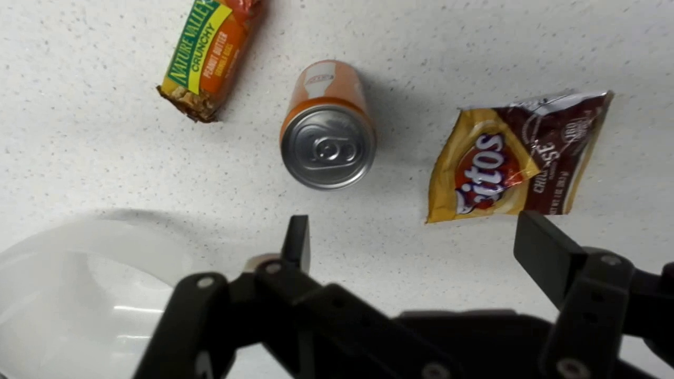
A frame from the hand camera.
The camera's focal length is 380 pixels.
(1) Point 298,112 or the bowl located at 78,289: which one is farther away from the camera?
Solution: the bowl located at 78,289
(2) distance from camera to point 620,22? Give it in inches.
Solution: 11 in
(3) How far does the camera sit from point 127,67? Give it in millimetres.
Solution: 294 mm
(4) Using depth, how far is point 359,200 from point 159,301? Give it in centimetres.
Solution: 25 cm
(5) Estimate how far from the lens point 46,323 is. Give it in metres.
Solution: 0.37 m
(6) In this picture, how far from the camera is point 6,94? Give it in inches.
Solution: 12 in
